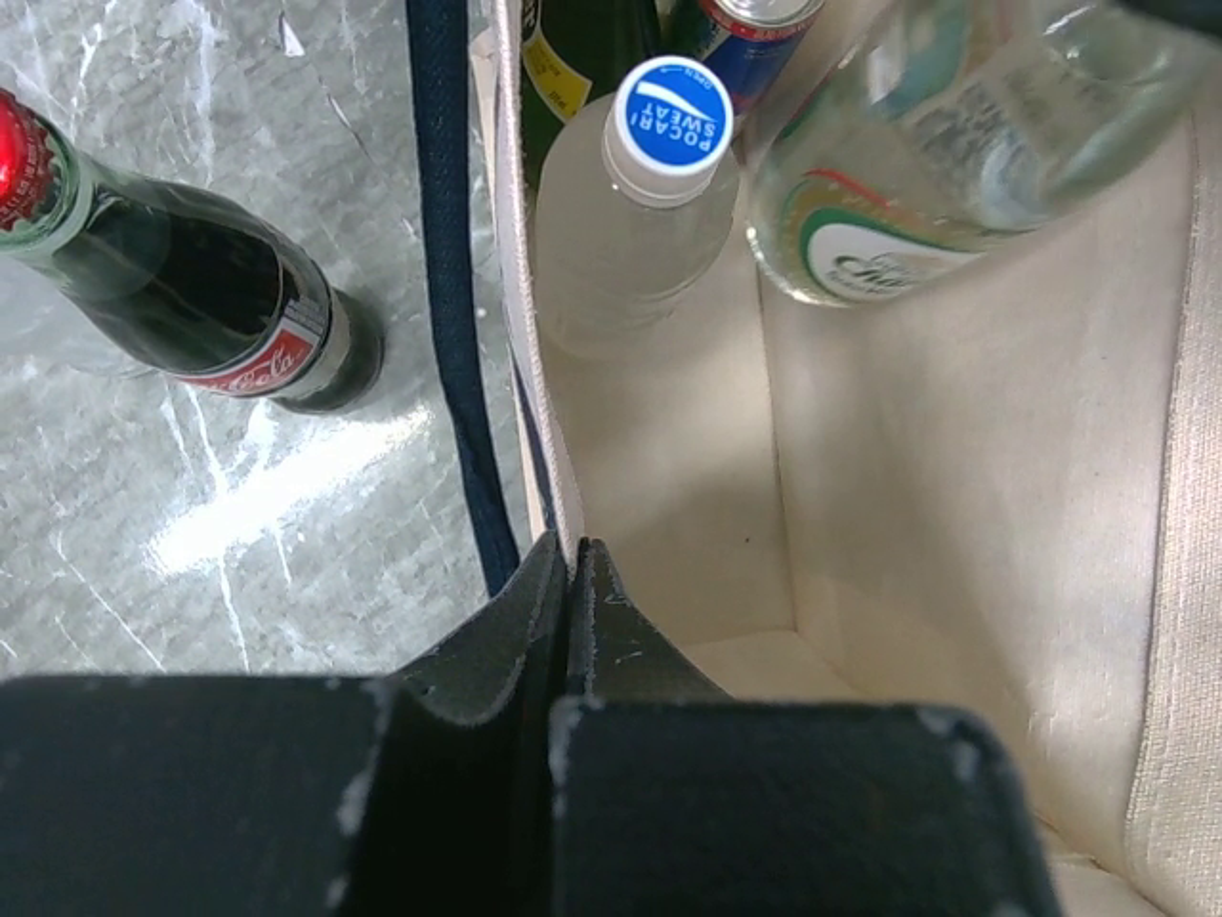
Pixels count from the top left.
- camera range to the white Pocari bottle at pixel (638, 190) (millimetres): 185
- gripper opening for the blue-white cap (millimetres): 28
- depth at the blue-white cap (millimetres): 177
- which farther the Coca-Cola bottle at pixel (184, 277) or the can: can
